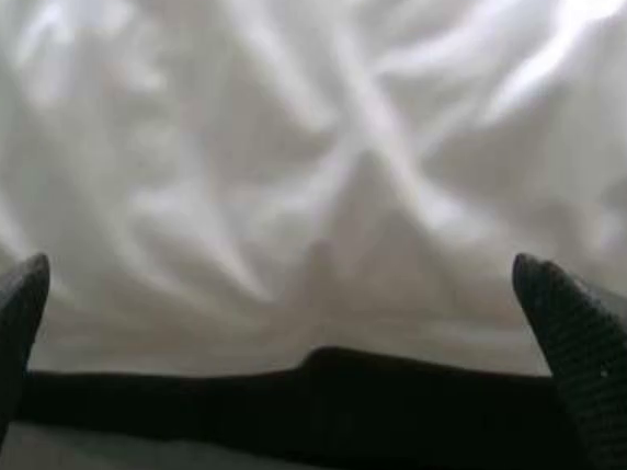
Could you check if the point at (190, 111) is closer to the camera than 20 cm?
no
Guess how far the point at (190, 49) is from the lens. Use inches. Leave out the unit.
11.0
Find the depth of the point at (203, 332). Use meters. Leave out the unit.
0.318
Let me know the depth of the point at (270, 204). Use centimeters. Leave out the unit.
30.1
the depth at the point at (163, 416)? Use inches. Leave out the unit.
16.1
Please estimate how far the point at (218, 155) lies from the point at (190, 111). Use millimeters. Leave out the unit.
24
